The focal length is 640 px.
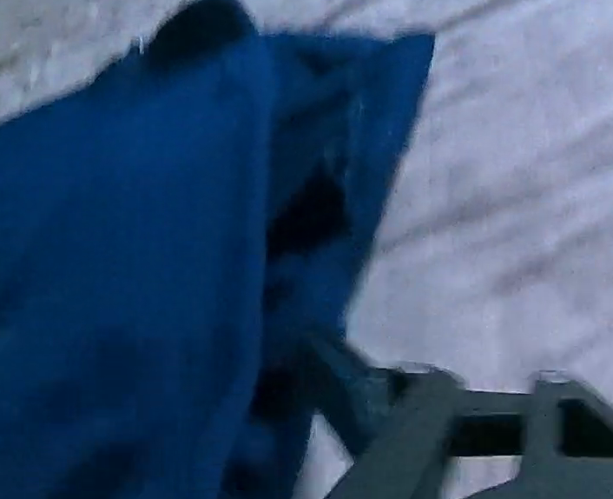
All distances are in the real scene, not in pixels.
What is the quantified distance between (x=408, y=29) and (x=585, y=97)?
0.096 meters

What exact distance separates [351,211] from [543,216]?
5.8 cm

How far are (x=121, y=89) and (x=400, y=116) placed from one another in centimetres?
17.3

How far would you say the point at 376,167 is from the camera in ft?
0.670

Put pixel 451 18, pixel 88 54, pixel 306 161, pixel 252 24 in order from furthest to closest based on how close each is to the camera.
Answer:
pixel 88 54, pixel 252 24, pixel 451 18, pixel 306 161

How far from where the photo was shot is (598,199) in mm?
168

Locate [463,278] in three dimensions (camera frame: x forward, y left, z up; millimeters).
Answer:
(173, -43, -8)

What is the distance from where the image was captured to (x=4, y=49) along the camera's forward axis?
0.522m

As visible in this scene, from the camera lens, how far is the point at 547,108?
198 millimetres

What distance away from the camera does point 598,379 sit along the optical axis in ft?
0.450

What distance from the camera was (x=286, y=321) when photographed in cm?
17.9

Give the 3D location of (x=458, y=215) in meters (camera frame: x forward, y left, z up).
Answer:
(0.189, -0.045, 0.009)

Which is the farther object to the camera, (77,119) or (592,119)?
(77,119)

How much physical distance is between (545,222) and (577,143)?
0.101 ft

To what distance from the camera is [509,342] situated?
0.508 ft

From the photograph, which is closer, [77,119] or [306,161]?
[306,161]

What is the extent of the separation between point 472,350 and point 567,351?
0.080ft

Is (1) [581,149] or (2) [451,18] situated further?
(2) [451,18]

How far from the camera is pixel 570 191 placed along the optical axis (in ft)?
0.574

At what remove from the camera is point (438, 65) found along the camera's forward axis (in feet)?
0.784

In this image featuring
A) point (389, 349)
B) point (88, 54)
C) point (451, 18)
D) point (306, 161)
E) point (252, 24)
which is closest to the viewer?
point (389, 349)

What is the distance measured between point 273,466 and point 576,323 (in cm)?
7.9

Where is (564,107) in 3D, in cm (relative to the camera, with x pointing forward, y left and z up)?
(19.5, -8.5, 4.3)
